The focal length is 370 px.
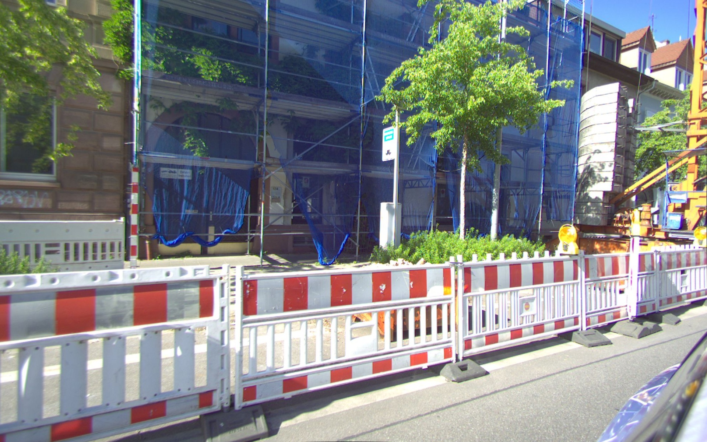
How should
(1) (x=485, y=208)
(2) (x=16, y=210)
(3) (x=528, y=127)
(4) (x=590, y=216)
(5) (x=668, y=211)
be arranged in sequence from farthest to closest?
(3) (x=528, y=127)
(1) (x=485, y=208)
(4) (x=590, y=216)
(5) (x=668, y=211)
(2) (x=16, y=210)

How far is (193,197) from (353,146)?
4.42 meters

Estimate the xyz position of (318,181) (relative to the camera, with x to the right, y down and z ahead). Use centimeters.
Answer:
(-76, -84, 906)

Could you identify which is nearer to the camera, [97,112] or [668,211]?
[97,112]

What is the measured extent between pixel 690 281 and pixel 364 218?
728 centimetres

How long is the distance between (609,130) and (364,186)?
719 centimetres

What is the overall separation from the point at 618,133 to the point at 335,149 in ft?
26.5

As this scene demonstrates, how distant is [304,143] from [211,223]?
11.0 ft

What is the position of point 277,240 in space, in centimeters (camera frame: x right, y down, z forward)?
(-203, 65, 1034)

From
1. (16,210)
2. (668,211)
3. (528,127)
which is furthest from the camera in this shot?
(528,127)

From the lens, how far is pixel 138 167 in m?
7.19

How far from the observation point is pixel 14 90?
4.91 meters

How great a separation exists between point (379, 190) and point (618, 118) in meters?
7.03

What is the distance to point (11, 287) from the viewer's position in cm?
453

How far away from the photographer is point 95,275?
689 centimetres

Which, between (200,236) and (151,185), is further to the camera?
(151,185)

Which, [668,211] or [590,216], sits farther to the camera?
[590,216]

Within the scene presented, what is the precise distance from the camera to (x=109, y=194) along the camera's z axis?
27.3 feet

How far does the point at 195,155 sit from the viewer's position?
784 cm

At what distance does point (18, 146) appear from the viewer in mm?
11891

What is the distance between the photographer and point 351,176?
10.7 m

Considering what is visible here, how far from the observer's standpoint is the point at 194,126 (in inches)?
304

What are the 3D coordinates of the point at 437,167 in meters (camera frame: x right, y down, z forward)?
(3.11, -1.66, 12.86)
